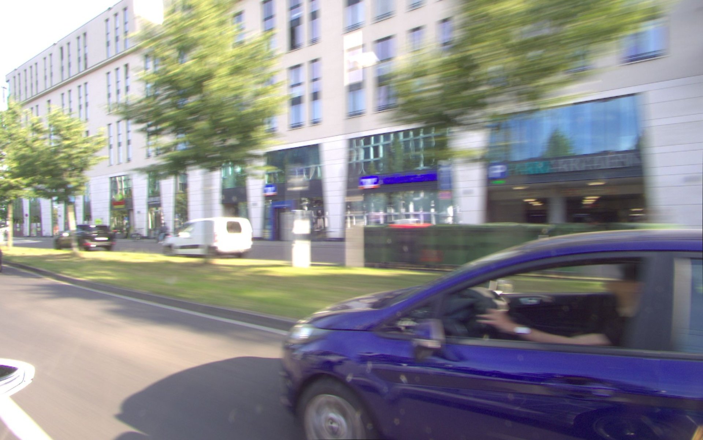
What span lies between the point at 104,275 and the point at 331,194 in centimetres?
1649

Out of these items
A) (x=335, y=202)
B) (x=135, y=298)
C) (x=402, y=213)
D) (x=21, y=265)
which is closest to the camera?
(x=135, y=298)

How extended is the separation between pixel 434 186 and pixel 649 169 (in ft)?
33.4

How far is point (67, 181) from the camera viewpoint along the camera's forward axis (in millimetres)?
16922

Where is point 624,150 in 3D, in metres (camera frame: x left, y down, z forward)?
(-12.95, -3.47, 17.09)

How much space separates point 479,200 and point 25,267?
21540 mm

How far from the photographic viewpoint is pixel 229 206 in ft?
110

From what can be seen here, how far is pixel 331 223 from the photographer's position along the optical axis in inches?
1013

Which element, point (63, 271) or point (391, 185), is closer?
point (63, 271)

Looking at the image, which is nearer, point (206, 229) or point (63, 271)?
point (63, 271)

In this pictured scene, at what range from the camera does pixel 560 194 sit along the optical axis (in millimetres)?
19867

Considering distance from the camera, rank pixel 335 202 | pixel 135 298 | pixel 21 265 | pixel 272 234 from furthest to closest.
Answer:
pixel 272 234 > pixel 335 202 > pixel 21 265 > pixel 135 298

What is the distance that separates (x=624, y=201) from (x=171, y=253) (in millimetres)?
31618

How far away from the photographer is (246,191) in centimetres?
3044

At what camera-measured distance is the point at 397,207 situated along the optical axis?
23.5m

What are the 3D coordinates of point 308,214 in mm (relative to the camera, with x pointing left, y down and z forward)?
(3283, -923, 27484)

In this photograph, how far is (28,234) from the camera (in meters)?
46.9

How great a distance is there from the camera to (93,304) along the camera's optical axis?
291 inches

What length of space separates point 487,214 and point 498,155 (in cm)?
1782

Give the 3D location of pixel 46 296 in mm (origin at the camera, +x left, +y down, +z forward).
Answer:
(7132, 1559, 8401)

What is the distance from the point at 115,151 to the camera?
4133 centimetres

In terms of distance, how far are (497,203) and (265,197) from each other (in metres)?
19.1
